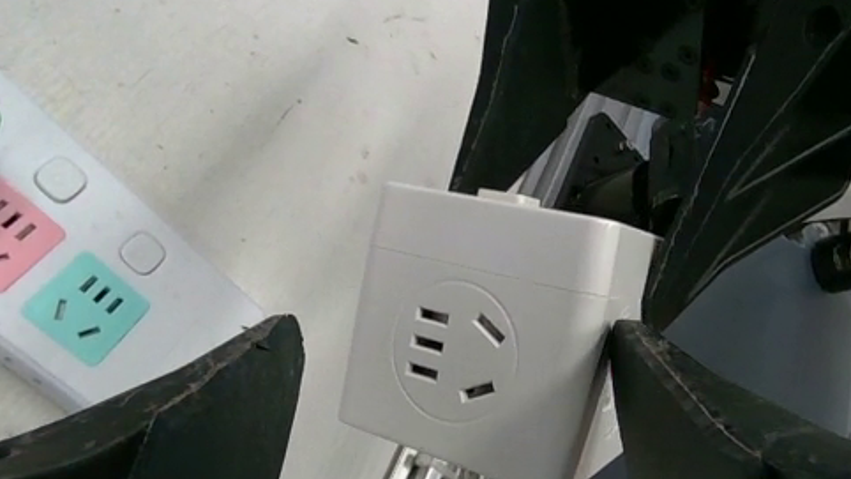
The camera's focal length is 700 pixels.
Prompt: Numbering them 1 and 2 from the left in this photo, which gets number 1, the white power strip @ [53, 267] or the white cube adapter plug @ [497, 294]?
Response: the white power strip

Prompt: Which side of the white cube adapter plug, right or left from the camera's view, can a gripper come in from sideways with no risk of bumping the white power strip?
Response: right

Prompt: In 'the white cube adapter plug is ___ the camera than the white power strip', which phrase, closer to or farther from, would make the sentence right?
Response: closer to

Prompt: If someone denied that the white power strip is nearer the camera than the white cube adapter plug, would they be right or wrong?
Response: right

